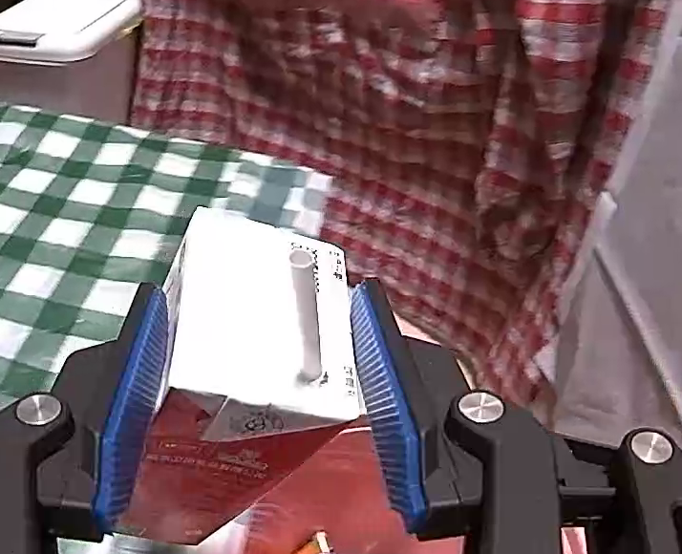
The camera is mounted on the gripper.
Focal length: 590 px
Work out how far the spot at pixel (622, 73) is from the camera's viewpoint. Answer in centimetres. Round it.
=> ~46 centimetres
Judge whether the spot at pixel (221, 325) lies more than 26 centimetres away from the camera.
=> no
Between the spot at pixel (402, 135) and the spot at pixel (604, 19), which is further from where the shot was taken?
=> the spot at pixel (402, 135)
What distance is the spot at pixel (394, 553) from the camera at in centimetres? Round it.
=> ~48 centimetres
